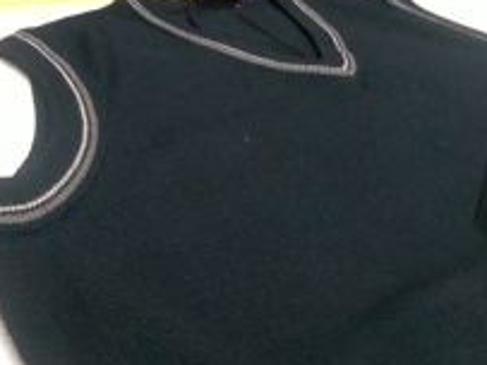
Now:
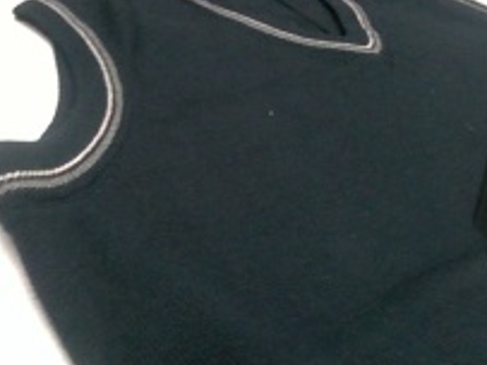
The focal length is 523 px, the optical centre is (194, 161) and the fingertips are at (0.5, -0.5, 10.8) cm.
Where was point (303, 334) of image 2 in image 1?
[276, 360]
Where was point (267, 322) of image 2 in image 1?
[240, 350]
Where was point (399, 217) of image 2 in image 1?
[375, 237]
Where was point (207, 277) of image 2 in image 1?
[179, 306]
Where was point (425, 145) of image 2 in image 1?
[401, 164]
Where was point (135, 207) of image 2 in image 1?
[108, 238]
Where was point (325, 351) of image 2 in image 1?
out of view
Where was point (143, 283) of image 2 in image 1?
[114, 315]
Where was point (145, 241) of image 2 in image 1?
[117, 272]
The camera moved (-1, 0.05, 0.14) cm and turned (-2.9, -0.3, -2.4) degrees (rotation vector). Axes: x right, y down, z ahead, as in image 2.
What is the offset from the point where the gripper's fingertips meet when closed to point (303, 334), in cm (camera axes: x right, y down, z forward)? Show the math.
Same point in image 1: (276, 360)
Lens distortion: small
Without the rotation = (276, 360) rotated by (2.9, 0.3, 2.4) degrees = (270, 334)
Shift in x = 270 - 303 = -33 px
Pixels from centre = 270 - 194 = 76 px
Depth = (focal length * move right - pixels from centre * move ahead) / shift = (523 * (-1) - 76 * 0.14) / (-33) = (-523 - 10.64) / (-33) = -533.64 / (-33) = 16.2 cm
Right of the camera = (x - centre x) * depth / focal length = (303 - 194) * 16.2 / 523 = 3.4 cm
Down from the camera = (y - centre y) * depth / focal length = (334 - 161) * 16.2 / 523 = 5.4 cm
From the fingertips = (right, down, depth) - fingertips = (3.4, 5.4, 16.2) - (0.5, -0.5, 10.8) = (2.9, 5.9, 5.4) cm
Would the fingertips close on that exact spot? no
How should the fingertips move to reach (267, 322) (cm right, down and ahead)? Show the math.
Same point in image 1: (240, 350)
Lens distortion: small
Without the rotation = (240, 350) rotated by (2.9, 0.3, 2.4) degrees = (235, 322)
Shift in x = 235 - 267 = -32 px
Pixels from centre = 235 - 194 = 41 px
Depth = (focal length * move right - pixels from centre * move ahead) / shift = (523 * (-1) - 41 * 0.14) / (-32) = (-523 - 5.74) / (-32) = -528.74 / (-32) = 16.5 cm
Right of the camera = (x - centre x) * depth / focal length = (267 - 194) * 16.5 / 523 = 2.3 cm
Down from the camera = (y - centre y) * depth / focal length = (322 - 161) * 16.5 / 523 = 5.1 cm
From the fingertips = (right, down, depth) - fingertips = (2.3, 5.1, 16.5) - (0.5, -0.5, 10.8) = (1.8, 5.6, 5.7) cm
Would the fingertips close on that exact spot? no
